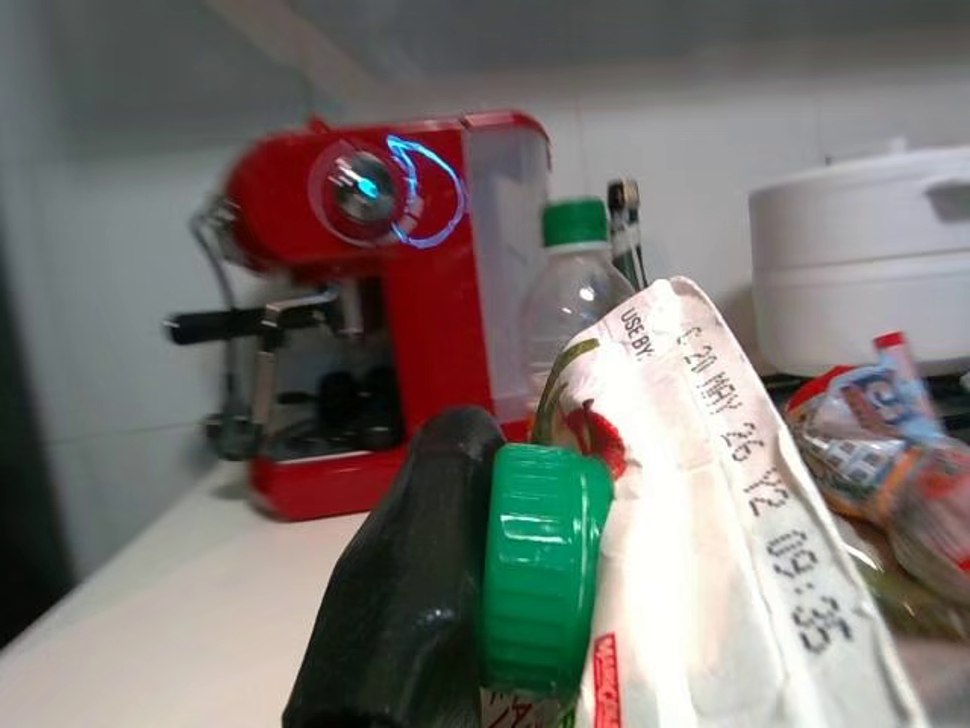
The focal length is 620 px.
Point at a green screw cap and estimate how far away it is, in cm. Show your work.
Pixel: (550, 492)
Opposite edges: (525, 690), (557, 448)
Apparent size = sqrt((557 - 525)**2 + (690 - 448)**2) = 244 px
True size ~ 2.6 cm
Depth = focal length * true size / apparent size = 620 * 2.6 / 244 = 6.6 cm
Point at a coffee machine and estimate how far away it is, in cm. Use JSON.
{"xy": [402, 226], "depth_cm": 41.5}
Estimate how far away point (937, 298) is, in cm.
43.7
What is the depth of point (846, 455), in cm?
23.5
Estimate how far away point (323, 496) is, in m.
0.426
